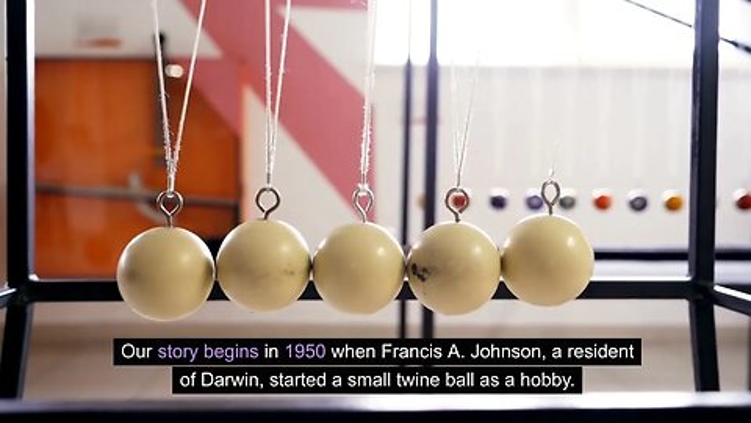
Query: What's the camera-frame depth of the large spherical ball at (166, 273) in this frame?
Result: 64.3 centimetres
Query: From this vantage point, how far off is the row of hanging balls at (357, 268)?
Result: 65.2 centimetres
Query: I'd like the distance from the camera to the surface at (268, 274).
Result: 65.4 centimetres
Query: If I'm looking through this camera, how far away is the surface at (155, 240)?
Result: 64.9 centimetres
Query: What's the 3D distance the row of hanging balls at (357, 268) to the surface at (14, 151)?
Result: 33.7 centimetres
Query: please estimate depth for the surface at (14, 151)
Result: 83.4 centimetres
